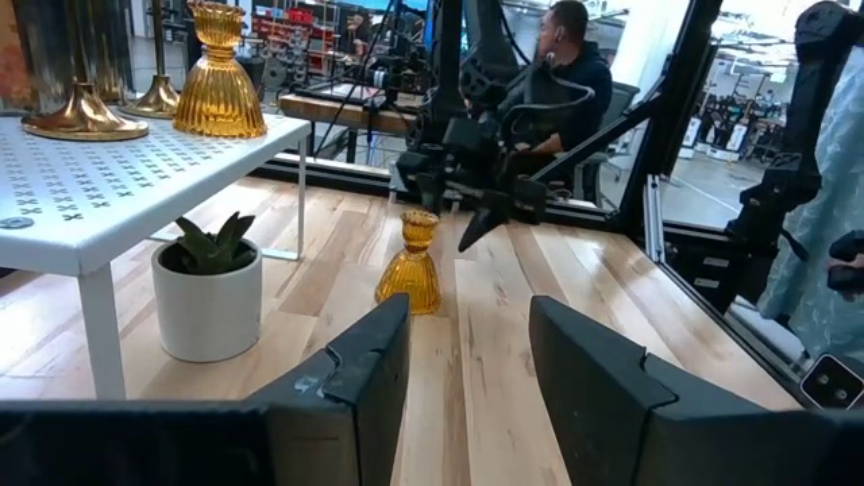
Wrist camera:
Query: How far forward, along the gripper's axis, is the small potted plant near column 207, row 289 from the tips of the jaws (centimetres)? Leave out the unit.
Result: 19
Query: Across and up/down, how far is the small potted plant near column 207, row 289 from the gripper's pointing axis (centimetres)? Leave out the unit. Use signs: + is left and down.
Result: (+17, +8)
